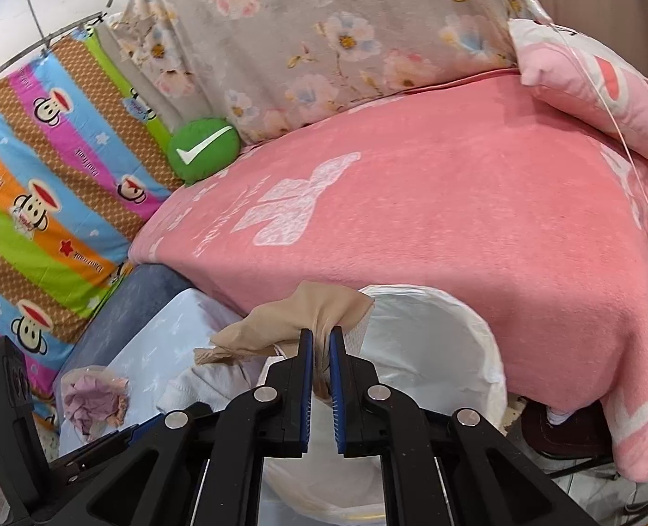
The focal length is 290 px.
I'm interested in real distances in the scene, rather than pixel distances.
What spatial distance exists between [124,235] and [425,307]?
1196 millimetres

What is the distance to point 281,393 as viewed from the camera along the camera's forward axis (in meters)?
0.080

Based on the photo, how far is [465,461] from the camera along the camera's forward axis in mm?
52

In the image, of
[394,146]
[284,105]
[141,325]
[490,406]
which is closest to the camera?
[490,406]

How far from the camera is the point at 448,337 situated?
0.294m

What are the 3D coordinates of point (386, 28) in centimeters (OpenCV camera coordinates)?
(17.0, -63.8, 57.0)

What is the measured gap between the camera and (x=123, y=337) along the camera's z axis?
0.691m

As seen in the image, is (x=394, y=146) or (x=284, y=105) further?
(x=284, y=105)

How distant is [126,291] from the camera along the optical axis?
870mm

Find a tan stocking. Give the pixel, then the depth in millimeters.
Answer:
(300, 320), 124 millimeters

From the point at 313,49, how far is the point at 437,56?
37.4 cm

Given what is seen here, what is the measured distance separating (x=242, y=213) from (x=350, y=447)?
23.86 inches

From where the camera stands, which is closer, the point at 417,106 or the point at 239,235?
the point at 239,235

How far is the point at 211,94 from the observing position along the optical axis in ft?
3.314

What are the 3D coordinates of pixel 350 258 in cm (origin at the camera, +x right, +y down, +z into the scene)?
(3.1, -0.6, 34.3)

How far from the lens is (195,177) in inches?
46.59

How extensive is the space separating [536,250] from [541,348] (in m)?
0.106

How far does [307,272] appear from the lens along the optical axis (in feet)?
1.256
